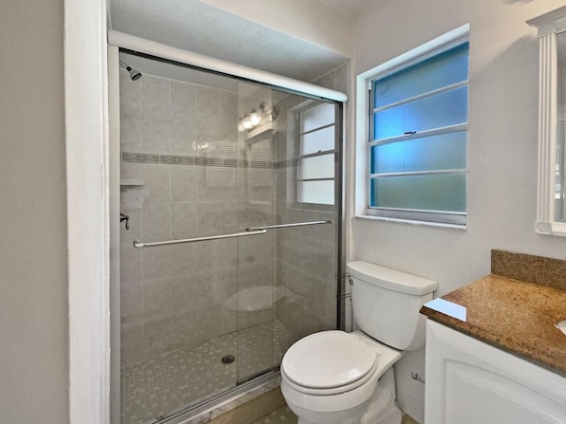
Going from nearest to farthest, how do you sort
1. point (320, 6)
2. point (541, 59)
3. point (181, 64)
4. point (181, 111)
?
point (541, 59) < point (181, 64) < point (320, 6) < point (181, 111)

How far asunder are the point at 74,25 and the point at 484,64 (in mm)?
1425

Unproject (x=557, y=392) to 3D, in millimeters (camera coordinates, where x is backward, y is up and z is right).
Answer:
(-570, -393, 599)

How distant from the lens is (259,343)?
184 centimetres

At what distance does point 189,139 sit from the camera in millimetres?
1954

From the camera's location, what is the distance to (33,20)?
1.04 feet

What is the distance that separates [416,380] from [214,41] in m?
2.21

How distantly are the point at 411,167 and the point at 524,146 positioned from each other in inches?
21.7

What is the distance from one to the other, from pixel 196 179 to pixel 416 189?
150cm

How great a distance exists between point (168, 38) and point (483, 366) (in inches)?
78.9

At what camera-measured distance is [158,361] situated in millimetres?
1875

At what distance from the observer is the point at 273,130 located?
6.12 feet

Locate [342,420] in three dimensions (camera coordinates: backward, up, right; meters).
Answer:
(-1.11, -0.88, 0.25)

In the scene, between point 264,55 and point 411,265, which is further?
point 264,55

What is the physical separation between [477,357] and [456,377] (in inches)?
4.4

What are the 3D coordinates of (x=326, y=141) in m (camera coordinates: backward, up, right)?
(-1.90, 0.50, 0.31)

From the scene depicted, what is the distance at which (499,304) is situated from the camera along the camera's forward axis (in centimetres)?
83

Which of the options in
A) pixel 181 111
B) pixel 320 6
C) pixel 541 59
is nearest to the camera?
pixel 541 59

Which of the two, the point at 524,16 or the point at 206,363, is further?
the point at 206,363

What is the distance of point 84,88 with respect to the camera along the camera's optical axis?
1.36 ft

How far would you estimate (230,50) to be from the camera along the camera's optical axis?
1.67m

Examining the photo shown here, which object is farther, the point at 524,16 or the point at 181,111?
the point at 181,111

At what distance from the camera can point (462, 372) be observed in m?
0.74
